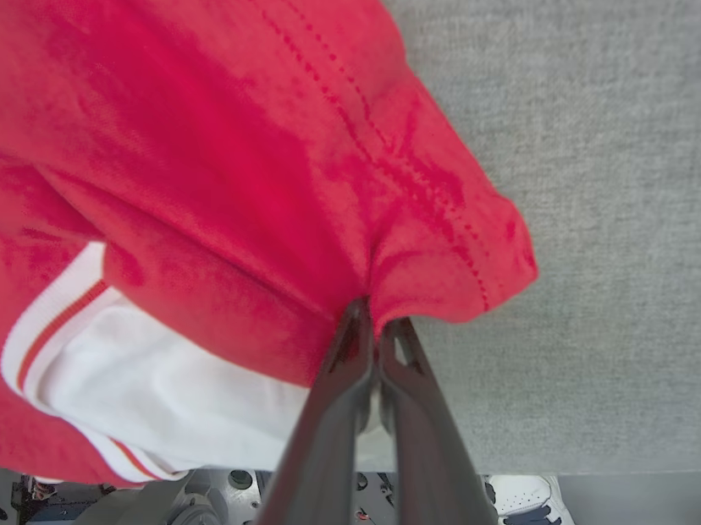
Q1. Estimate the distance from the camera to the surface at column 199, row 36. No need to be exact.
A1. 9cm.

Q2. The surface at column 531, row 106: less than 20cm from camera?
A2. Yes.

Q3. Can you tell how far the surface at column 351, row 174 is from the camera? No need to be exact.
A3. 10cm.

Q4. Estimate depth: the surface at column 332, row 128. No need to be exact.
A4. 9cm.

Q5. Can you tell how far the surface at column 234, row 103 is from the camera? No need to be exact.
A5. 10cm.

